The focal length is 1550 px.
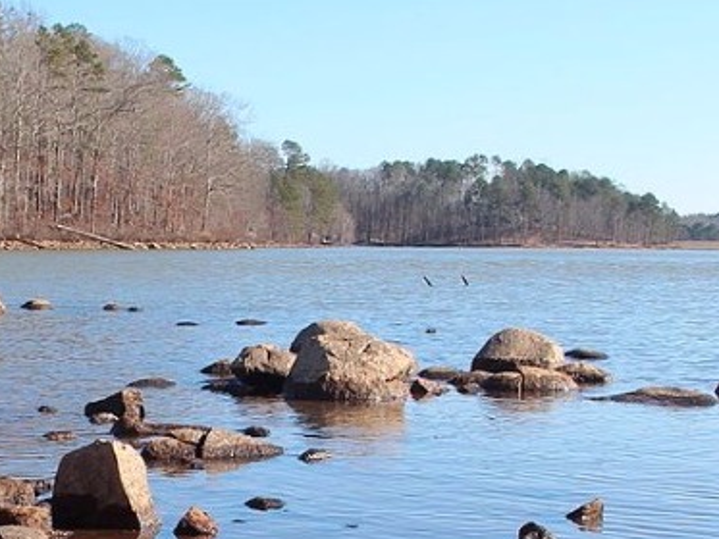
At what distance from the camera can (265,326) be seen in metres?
40.6

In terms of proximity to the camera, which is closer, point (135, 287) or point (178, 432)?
point (178, 432)

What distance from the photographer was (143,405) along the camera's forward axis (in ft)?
72.3

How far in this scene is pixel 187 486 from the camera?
15.7 m

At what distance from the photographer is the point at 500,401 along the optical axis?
80.8 ft

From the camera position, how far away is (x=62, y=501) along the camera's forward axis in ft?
43.6

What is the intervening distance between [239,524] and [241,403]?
401 inches

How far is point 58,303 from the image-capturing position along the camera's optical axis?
47.8 m

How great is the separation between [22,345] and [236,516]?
19454mm

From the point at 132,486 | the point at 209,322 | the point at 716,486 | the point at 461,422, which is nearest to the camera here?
the point at 132,486

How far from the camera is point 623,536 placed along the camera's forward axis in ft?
43.5

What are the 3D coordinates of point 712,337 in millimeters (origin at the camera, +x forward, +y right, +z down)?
(40650, 9261, 1804)

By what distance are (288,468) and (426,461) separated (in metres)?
1.76

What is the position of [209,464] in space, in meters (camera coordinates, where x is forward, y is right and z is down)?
(17.11, -1.67, 2.18)

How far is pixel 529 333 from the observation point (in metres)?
28.7

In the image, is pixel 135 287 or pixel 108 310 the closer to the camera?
pixel 108 310

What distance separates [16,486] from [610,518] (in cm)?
539

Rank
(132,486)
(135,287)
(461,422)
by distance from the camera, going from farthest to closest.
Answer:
(135,287) > (461,422) > (132,486)

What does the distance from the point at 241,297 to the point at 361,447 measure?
120 feet

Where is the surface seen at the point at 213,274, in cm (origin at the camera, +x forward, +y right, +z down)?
(7340, -695, 24)

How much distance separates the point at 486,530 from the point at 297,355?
12.1m

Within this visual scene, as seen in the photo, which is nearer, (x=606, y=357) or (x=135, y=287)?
(x=606, y=357)

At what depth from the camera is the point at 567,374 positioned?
2708 cm
